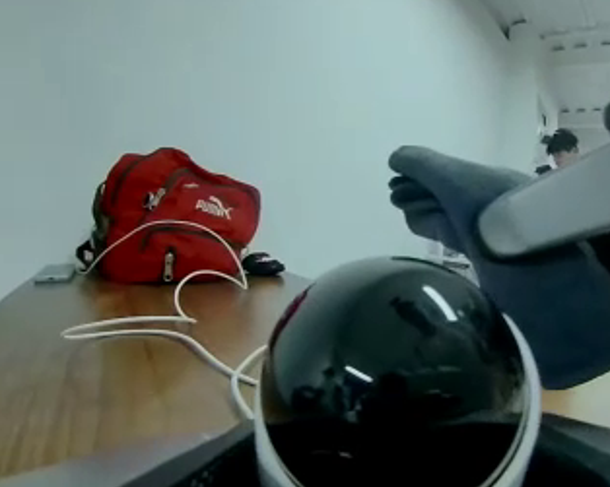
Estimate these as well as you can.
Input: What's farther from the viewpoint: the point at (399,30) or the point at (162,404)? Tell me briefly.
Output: The point at (399,30).
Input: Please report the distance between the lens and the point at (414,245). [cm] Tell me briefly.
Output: Its depth is about 143.0 centimetres.
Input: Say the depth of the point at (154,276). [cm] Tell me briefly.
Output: Close to 54.9 centimetres.
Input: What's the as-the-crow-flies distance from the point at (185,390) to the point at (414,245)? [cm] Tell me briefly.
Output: I'd say 139.1 centimetres.
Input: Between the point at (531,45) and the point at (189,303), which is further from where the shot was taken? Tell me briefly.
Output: Probably the point at (531,45).
